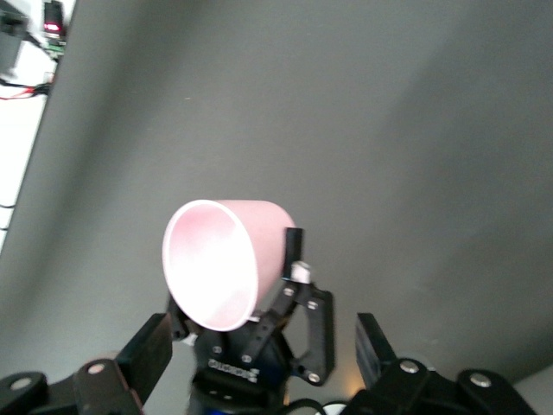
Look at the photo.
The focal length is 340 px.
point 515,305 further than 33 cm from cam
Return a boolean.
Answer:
True
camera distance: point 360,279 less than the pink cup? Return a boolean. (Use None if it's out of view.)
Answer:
False
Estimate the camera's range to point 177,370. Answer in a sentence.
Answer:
In this image, the depth of point 177,370 is roughly 91 cm.
